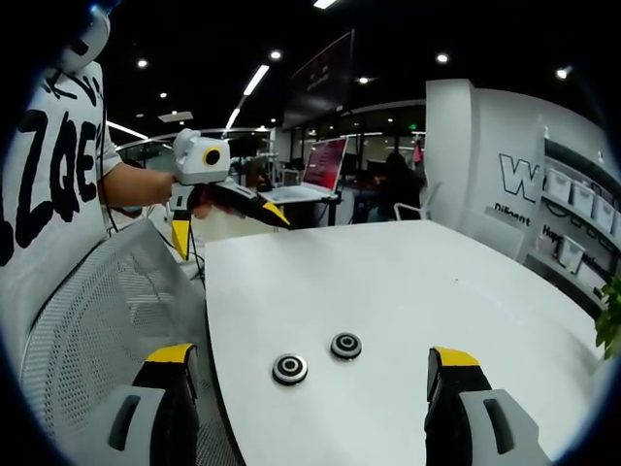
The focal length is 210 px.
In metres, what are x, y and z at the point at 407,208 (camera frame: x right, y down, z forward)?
(0.953, -0.406, 1.882)

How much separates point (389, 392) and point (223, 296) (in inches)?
12.74

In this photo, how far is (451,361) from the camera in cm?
7.7

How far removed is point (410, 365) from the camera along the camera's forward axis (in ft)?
0.776

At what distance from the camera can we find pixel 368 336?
0.967 feet

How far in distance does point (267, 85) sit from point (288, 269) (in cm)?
376.4

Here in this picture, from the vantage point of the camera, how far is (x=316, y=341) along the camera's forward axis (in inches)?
11.12

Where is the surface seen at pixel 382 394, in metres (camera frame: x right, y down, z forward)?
(0.088, 0.182, 0.197)

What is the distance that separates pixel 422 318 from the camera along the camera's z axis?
0.330 meters

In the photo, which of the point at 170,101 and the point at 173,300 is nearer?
the point at 173,300

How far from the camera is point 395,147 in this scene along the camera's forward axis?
10.382 feet

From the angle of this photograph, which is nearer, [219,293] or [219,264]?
[219,293]

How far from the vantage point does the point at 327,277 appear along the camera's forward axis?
0.454 meters

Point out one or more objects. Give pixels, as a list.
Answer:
- mesh chair (98, 311)

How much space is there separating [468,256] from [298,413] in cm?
79.0

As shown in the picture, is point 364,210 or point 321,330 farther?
point 364,210

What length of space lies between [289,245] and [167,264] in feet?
1.235

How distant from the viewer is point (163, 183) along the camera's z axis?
247 millimetres
